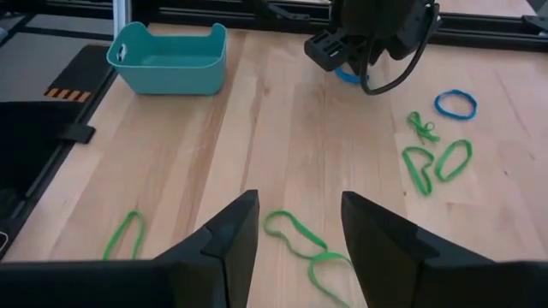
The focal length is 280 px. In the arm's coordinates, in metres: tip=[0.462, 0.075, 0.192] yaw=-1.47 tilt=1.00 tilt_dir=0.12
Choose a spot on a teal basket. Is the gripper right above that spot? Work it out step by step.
Teal basket: pixel (191, 69)
Going straight down, the gripper lands at: (290, 296)
Offset right in the image ≈ -0.122 m
Offset up in the image ≈ 0.248 m
Image right, in the arm's axes = (cos(yaw), sin(yaw)) = (cos(-1.47), sin(-1.47)) = (0.101, -0.995)
Image up, in the arm's axes = (-sin(yaw), cos(yaw)) = (0.995, 0.101)
Move = offset right * image right + offset up * image up = -0.122 * (0.101, -0.995) + 0.248 * (0.995, 0.101) = (0.234, 0.146) m
Target = tip + move = (0.462, 0.075) + (0.234, 0.146) = (0.696, 0.221) m
Distance to move = sqrt(0.234^2 + 0.146^2) = 0.276 m
Lined up (within 0.02 m)? 0.276 >= 0.02, so no
